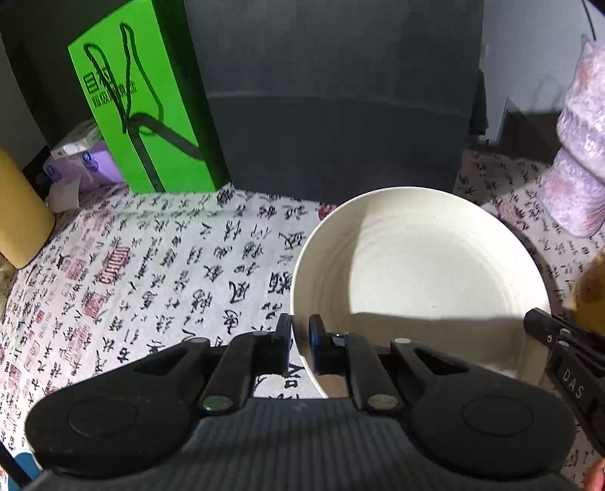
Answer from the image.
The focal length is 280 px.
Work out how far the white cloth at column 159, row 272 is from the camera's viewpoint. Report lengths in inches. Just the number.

11.5

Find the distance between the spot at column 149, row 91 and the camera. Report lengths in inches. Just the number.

10.1

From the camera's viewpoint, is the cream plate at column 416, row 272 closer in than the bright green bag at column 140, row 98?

yes

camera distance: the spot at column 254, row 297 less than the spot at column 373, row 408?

no

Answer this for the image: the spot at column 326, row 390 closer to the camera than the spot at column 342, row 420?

no

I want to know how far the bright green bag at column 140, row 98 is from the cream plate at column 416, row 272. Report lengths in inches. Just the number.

13.8

